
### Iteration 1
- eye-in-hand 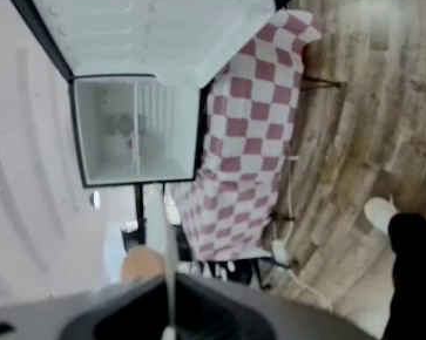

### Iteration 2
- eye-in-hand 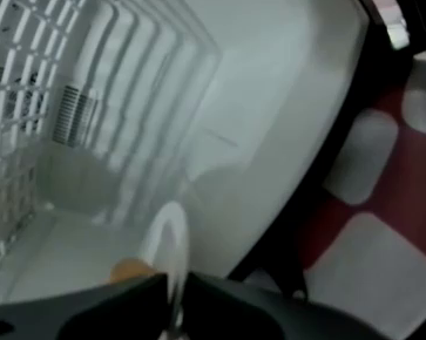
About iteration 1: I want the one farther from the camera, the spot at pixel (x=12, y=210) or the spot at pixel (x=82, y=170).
the spot at pixel (x=12, y=210)

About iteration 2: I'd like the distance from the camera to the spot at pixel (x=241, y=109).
6.6 inches

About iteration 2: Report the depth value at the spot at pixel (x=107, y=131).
9.1 inches

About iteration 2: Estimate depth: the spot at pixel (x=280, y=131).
4.8 inches

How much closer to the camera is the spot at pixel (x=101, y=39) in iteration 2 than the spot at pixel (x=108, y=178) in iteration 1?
15.7 inches

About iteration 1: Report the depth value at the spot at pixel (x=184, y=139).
29.3 inches

